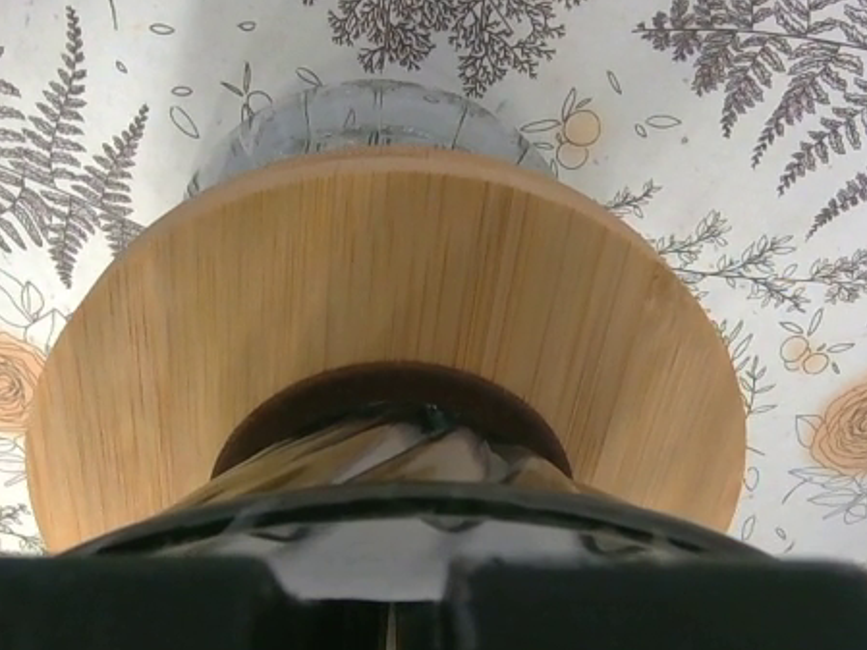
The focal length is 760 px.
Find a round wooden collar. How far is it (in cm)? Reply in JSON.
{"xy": [319, 265], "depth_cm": 10.3}
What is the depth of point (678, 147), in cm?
20.7
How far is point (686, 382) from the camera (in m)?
0.117
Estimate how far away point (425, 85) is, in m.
0.197
